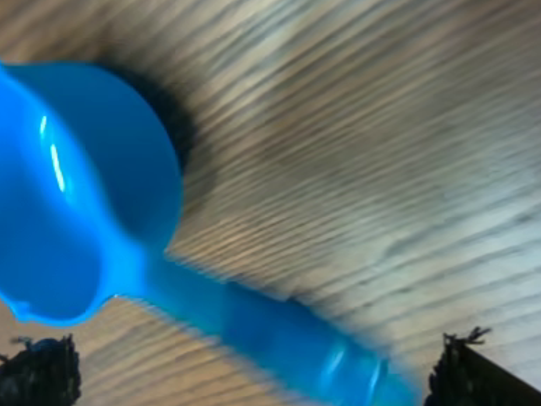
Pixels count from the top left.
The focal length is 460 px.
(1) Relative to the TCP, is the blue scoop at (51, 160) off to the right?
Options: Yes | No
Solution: No
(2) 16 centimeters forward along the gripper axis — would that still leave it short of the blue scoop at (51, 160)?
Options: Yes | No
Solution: No
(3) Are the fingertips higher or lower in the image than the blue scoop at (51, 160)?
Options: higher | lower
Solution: lower
